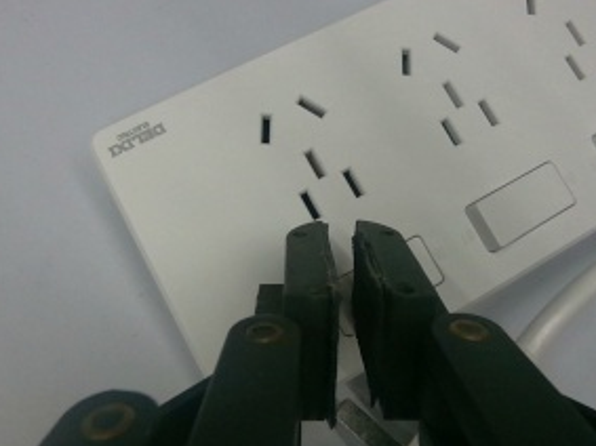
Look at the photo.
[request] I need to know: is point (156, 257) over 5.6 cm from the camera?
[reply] yep
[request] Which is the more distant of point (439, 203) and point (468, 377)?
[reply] point (439, 203)
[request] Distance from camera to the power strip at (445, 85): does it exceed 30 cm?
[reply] nope
